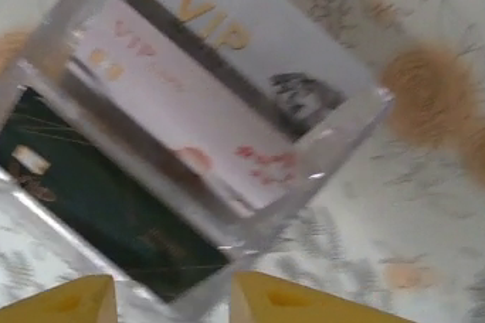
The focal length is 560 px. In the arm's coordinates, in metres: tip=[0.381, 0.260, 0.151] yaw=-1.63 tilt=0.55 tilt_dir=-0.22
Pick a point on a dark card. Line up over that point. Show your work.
Dark card: pixel (54, 162)
Where the gripper would land: (143, 220)
Error right in the image ≈ -0.031 m
Error up in the image ≈ 0.020 m
Image right, in the arm's axes = (cos(yaw), sin(yaw)) = (cos(-1.63), sin(-1.63)) = (-0.059, -0.998)
Image up, in the arm's axes = (-sin(yaw), cos(yaw)) = (0.998, -0.059)
Move = error right × image right + error up × image up = -0.031 × (-0.059, -0.998) + 0.020 × (0.998, -0.059) = (0.022, 0.030) m
Goal = tip + move = (0.381, 0.260) + (0.022, 0.030) = (0.403, 0.290) m
Distance to move = √(0.022² + 0.030²) = 0.037 m
Already lined up (within 0.02 m)? 0.037 ≥ 0.02, so no
